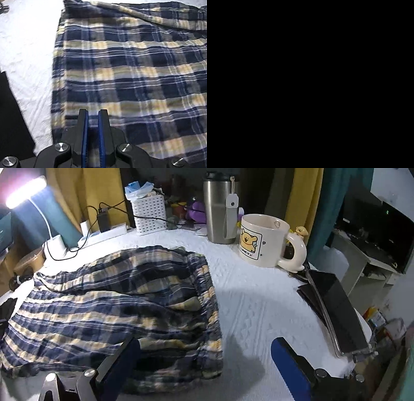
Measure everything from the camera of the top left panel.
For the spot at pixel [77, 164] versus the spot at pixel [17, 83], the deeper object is the spot at pixel [17, 83].
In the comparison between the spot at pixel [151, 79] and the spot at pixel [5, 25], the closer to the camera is the spot at pixel [151, 79].
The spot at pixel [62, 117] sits 6 inches from the camera.
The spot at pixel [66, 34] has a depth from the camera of 8 inches.
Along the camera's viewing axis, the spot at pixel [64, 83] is 6 inches out.
